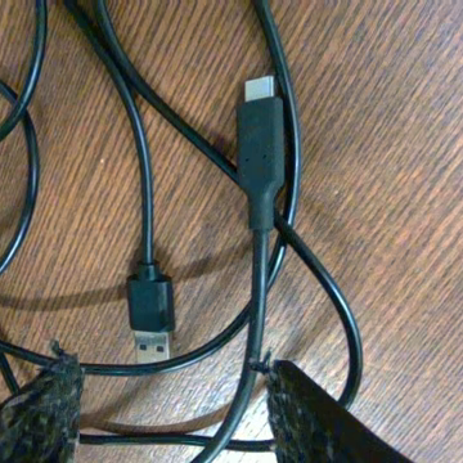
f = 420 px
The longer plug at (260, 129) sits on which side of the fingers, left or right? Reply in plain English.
In this image, the longer plug at (260, 129) sits on the gripper's right.
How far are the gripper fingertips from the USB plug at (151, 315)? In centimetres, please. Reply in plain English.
The distance separating the USB plug at (151, 315) from the fingertips is 3.6 cm.
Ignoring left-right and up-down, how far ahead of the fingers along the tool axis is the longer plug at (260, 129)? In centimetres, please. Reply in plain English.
Measured along the approach axis, the fingertips are short of the longer plug at (260, 129) by 3.8 cm.
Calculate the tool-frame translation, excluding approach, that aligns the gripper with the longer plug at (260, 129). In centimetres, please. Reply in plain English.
In the gripper frame, pointing the fingers straight at the longer plug at (260, 129) calls for a shift of 2.1 cm to the right and 4.9 cm up.
